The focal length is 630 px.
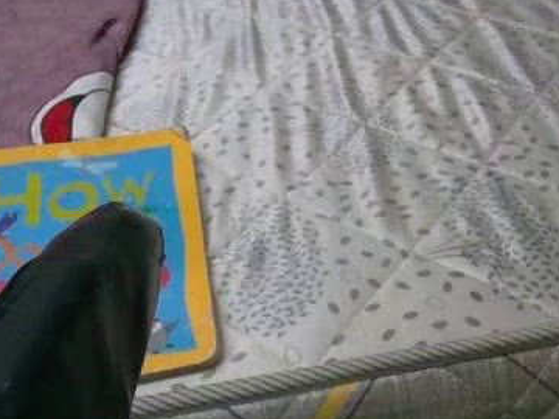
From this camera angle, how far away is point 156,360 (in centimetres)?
31.9

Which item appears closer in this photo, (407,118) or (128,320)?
(128,320)

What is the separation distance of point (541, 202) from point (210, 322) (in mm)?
215

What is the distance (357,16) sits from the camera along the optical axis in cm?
57.9

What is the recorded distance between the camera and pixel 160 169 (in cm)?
41.1

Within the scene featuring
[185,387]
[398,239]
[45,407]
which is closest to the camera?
[45,407]

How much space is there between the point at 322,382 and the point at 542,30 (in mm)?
390

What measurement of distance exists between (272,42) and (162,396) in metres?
0.347

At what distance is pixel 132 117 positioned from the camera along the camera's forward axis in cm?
48.9

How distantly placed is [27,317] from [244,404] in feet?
0.831

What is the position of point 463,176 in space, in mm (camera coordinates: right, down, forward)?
(121, -22, 408)

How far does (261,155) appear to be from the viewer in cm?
44.0

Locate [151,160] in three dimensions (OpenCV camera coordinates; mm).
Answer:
(-82, -32, 417)

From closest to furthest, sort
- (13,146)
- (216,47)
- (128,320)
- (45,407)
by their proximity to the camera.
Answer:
(45,407), (128,320), (13,146), (216,47)

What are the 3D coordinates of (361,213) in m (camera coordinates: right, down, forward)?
(0.051, 0.002, 0.389)

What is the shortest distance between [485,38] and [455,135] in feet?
0.466

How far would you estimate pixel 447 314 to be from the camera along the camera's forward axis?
0.330 meters

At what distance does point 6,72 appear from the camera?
514 millimetres

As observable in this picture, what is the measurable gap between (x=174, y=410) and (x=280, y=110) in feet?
0.814

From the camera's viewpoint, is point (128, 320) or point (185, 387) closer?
point (128, 320)

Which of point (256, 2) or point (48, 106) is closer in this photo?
point (48, 106)

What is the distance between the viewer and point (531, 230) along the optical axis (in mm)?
366

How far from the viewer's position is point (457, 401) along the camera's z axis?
0.310 metres
